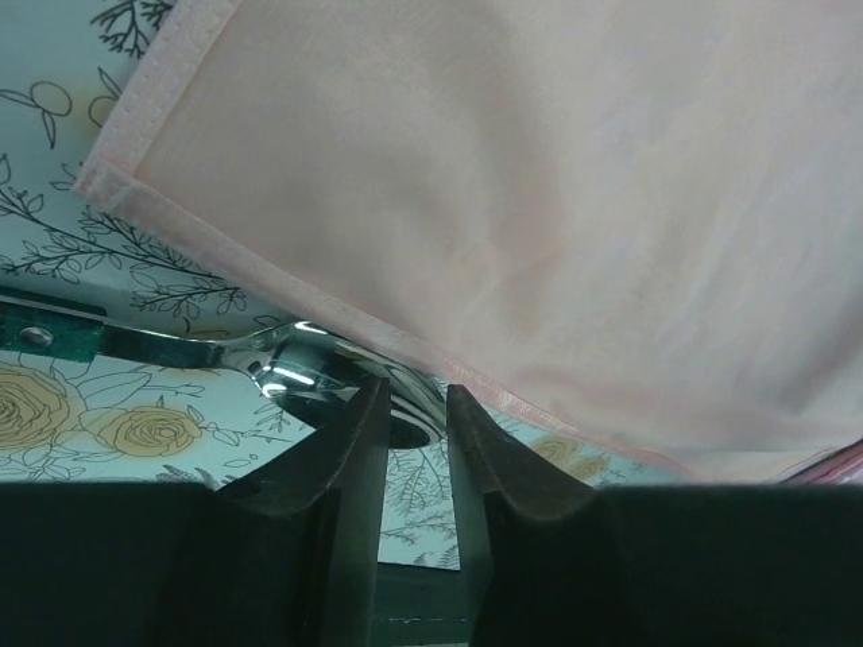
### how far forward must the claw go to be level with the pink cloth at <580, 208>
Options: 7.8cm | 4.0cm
4.0cm

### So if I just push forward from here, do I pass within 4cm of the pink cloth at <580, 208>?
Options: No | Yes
No

